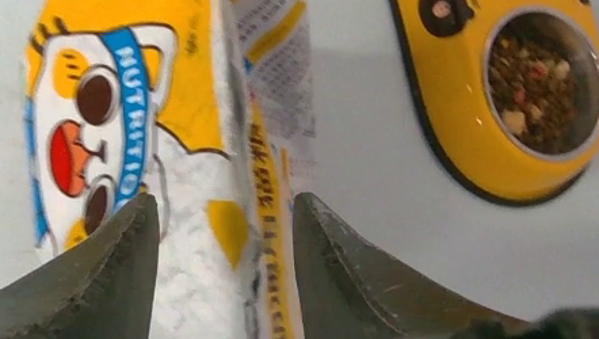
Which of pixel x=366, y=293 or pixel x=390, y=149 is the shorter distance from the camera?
pixel x=366, y=293
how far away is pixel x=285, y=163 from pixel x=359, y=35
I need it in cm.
around 21.4 cm
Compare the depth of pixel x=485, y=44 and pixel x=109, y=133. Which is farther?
pixel x=485, y=44
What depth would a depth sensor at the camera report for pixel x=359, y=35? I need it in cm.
around 51.5 cm
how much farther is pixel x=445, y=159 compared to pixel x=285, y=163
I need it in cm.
around 19.4 cm
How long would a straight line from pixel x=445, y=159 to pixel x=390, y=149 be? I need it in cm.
around 5.6 cm
